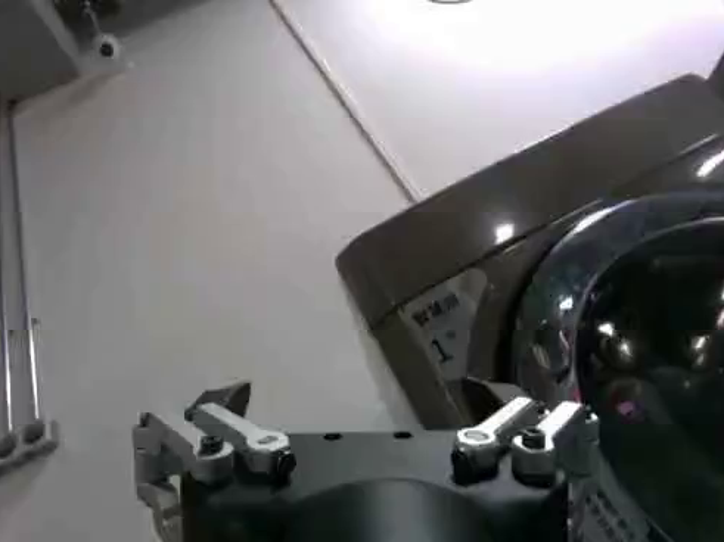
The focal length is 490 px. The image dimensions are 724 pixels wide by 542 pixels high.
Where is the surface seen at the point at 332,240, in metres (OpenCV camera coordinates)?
(-0.111, -0.111, 1.787)

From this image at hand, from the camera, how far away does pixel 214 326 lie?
5.442 ft

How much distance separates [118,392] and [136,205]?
0.83 m

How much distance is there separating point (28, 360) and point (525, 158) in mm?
1759

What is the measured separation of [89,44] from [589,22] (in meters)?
2.65

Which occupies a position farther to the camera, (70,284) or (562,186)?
(70,284)

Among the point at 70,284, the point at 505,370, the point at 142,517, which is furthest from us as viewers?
the point at 70,284

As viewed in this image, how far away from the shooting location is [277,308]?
166.3 centimetres

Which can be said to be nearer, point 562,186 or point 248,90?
point 562,186

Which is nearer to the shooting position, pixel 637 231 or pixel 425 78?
pixel 637 231

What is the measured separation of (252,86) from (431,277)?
198.6 cm

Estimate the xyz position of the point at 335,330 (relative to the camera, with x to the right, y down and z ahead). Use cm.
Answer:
(-8.9, 19.5, 159.1)

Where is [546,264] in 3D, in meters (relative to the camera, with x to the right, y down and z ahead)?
(0.240, -0.009, 0.648)

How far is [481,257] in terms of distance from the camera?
687mm

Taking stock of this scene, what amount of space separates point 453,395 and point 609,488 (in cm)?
18.8

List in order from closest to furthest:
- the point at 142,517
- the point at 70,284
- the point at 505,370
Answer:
the point at 505,370 < the point at 142,517 < the point at 70,284

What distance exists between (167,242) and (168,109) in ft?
2.71

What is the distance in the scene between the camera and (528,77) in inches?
82.02

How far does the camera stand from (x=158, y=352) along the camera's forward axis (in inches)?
64.10

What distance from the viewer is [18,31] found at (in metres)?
2.45

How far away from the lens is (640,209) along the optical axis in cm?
65.8

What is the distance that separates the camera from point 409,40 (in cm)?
233.4

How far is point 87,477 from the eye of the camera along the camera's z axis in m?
1.42
